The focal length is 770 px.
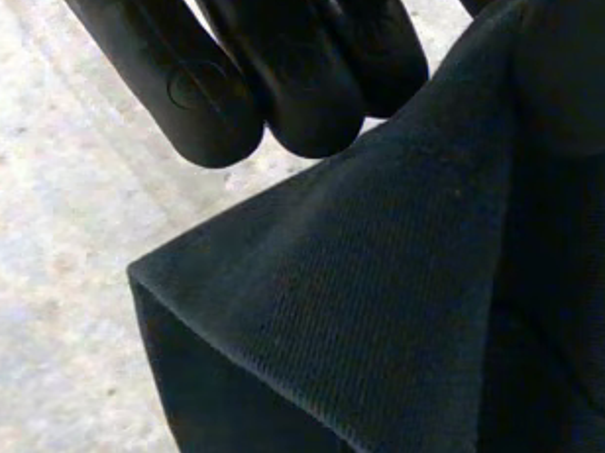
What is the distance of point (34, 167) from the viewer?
0.66 meters

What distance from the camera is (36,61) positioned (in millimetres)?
670

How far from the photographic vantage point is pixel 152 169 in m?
0.69

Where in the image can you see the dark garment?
(556, 375)

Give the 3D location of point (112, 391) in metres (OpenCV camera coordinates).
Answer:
(-0.153, 0.134, 0.668)

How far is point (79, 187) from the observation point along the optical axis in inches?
26.51

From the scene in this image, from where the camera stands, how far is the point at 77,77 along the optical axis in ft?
2.22

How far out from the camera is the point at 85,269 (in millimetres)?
669

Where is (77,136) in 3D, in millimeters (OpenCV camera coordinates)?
(-188, -78, 675)

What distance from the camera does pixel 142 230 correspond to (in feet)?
2.25

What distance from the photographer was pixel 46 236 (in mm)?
663
